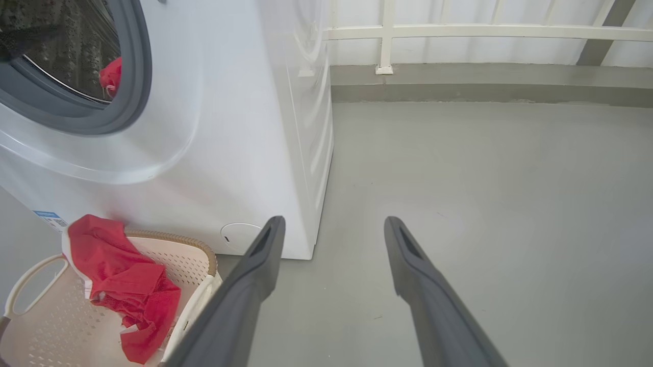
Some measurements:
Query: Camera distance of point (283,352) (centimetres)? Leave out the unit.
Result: 40.2
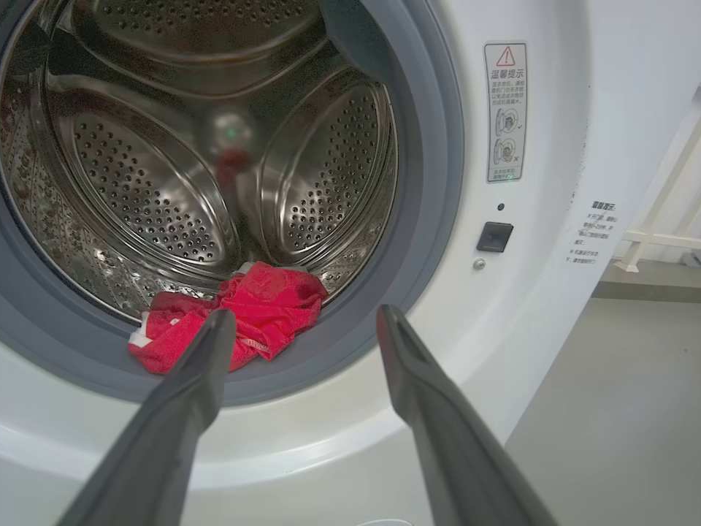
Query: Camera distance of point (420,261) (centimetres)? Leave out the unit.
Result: 25.4
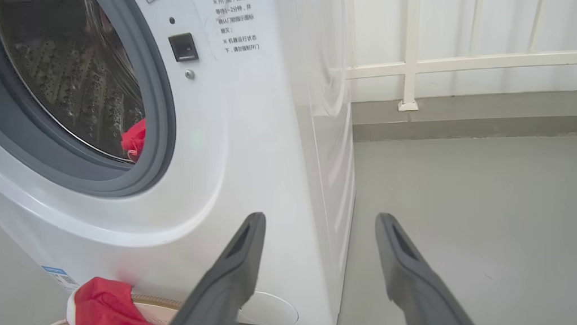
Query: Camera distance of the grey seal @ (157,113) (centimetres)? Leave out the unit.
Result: 30.5
